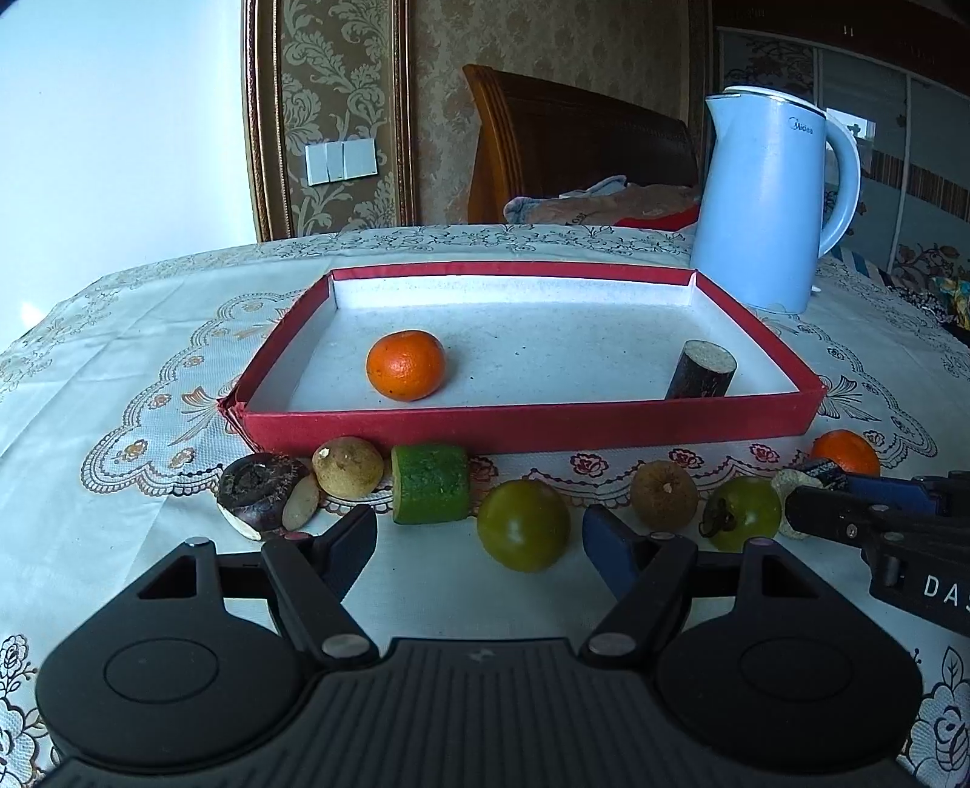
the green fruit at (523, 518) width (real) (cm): 3.3
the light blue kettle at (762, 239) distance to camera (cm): 37.3
